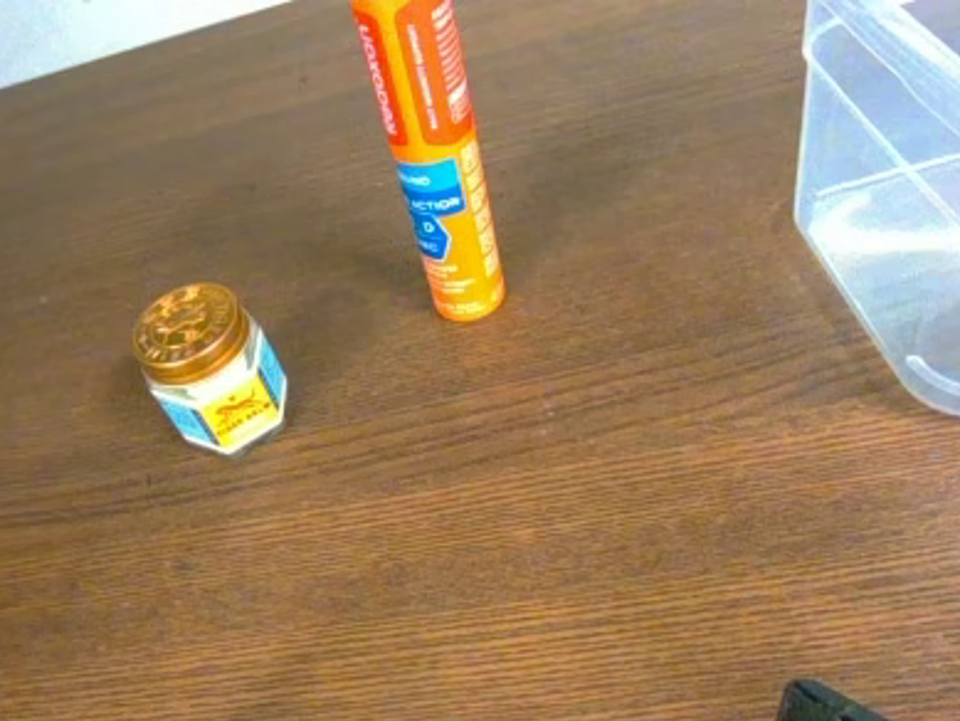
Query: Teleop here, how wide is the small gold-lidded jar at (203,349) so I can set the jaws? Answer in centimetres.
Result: 4.2 centimetres
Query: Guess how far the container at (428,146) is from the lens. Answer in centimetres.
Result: 25.0 centimetres
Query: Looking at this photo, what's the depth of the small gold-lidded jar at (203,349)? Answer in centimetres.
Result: 26.1 centimetres
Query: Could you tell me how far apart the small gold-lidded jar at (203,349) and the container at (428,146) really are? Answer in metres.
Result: 0.096 metres
